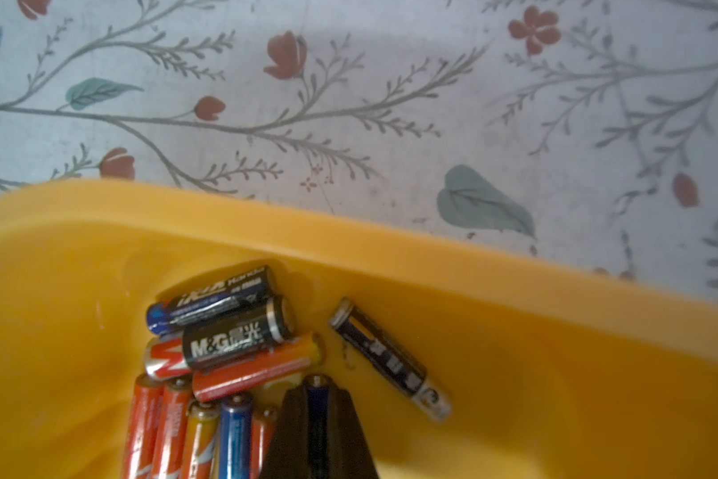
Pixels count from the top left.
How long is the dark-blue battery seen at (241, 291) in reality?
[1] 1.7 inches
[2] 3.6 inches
1
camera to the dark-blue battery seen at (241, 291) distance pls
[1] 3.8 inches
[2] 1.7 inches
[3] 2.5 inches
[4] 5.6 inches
1
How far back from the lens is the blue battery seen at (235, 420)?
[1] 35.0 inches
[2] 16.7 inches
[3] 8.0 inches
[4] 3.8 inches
4
